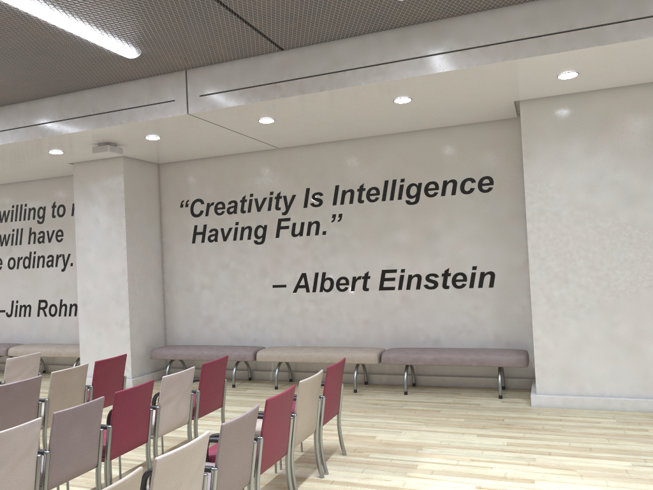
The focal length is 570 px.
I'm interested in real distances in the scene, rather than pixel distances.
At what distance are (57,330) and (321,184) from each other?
223 inches

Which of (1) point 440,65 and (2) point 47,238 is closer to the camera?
(1) point 440,65

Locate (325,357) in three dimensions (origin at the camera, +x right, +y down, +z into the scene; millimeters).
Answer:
(-13, 1524, 7694)

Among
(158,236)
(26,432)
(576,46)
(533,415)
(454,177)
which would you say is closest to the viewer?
(26,432)

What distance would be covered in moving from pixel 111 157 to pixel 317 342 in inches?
165

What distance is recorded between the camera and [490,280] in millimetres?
7477

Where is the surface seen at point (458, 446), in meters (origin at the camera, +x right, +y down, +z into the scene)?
(1.22, 1.86, 5.23)

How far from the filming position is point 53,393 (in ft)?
16.9

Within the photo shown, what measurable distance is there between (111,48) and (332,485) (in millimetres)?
4527

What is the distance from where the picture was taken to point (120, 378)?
5.96 metres

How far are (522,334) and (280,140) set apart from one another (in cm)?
418

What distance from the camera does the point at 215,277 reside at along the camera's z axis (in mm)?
9008

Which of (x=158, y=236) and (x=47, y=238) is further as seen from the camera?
(x=47, y=238)

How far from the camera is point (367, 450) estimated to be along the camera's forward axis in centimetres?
525

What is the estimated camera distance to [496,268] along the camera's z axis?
7.45 metres

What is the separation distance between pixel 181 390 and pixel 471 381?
416cm

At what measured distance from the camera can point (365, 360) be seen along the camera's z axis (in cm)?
749

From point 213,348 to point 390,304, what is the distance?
273 cm

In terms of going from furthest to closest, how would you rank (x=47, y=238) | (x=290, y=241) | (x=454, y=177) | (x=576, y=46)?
(x=47, y=238)
(x=290, y=241)
(x=454, y=177)
(x=576, y=46)

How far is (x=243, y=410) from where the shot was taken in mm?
6884

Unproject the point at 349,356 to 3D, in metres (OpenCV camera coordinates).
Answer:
(0.30, 1.49, 7.58)

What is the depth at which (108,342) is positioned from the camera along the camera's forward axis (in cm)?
870

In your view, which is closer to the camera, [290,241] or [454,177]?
[454,177]
